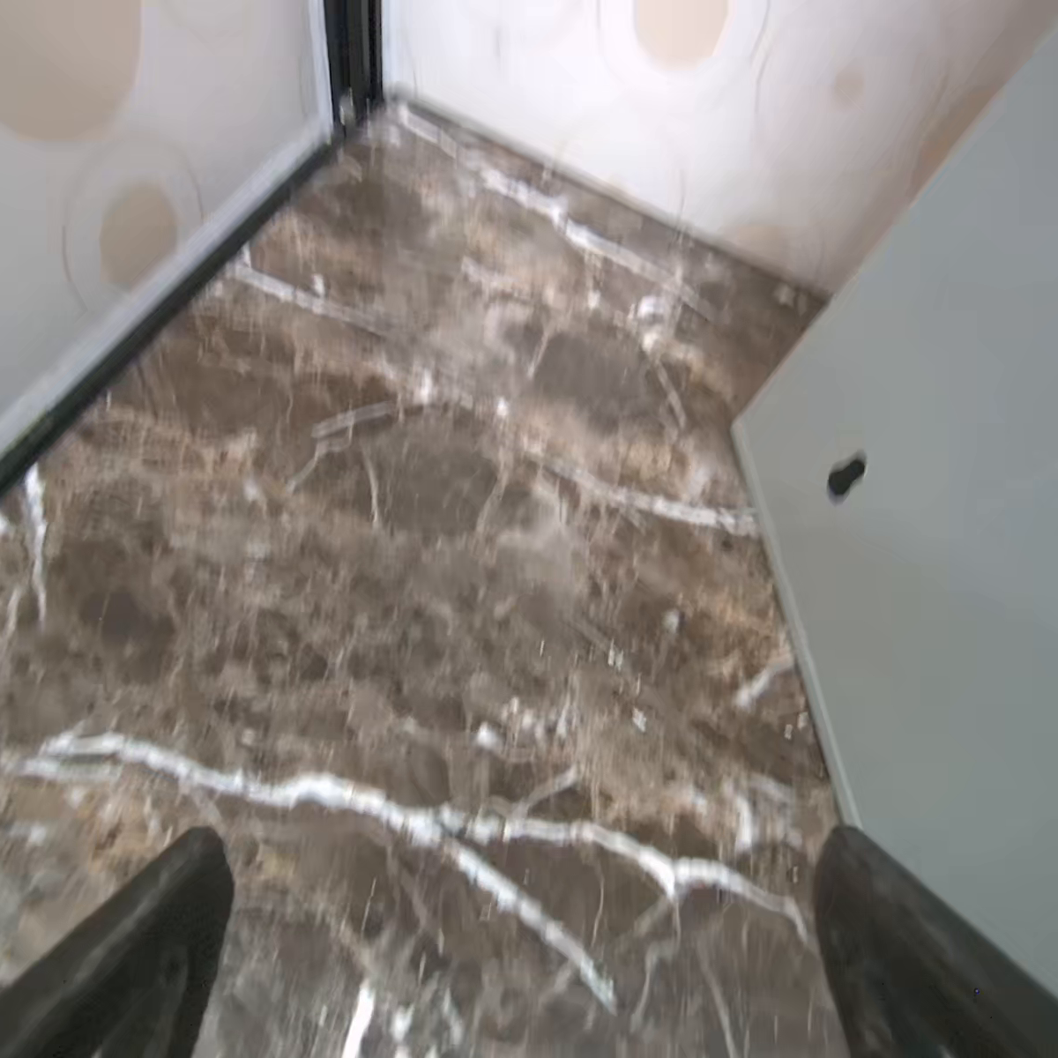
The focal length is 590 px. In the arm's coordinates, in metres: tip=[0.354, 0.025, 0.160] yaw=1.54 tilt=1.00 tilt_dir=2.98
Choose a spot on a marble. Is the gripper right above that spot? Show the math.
Marble: pixel (363, 607)
Where the gripper would land: (429, 885)
Gap right in the picture ≈ -0.036 m
Gap up in the picture ≈ 0.101 m
Picture right, in the arm's axes = (cos(yaw), sin(yaw)) = (cos(1.54), sin(1.54)) = (0.031, 1.000)
Picture up, in the arm's axes = (-sin(yaw), cos(yaw)) = (-1.000, 0.031)
Move = gap right × picture right + gap up × picture up = -0.036 × (0.031, 1.000) + 0.101 × (-1.000, 0.031) = (-0.102, -0.033) m
New position = tip + move = (0.354, 0.025) + (-0.102, -0.033) = (0.252, -0.008) m
Length of the move = √((-0.102)² + (-0.033)²) = 0.107 m
Lined up (within 0.02 m)? 0.107 ≥ 0.02, so no
